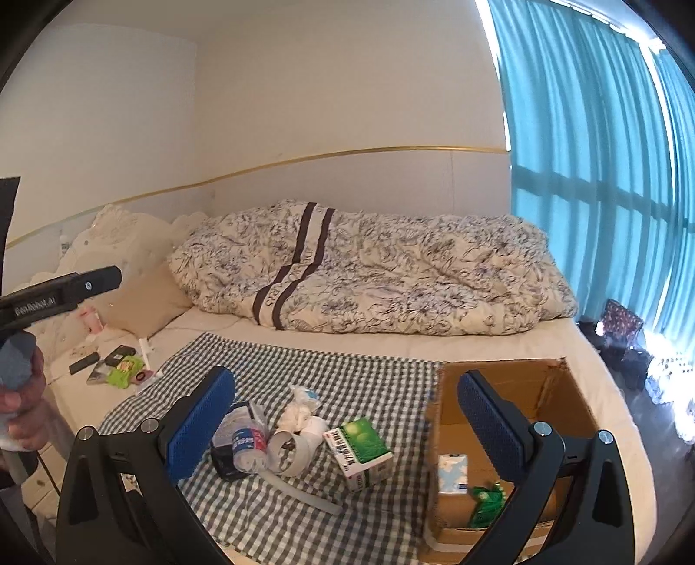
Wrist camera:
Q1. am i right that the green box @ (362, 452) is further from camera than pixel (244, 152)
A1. no

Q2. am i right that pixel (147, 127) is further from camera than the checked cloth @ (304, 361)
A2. yes

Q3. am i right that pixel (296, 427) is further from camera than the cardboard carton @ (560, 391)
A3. yes

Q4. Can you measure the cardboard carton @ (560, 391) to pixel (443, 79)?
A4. roughly 149.0 centimeters

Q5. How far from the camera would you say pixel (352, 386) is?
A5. roughly 58.4 centimeters

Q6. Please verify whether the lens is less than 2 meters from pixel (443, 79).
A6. yes

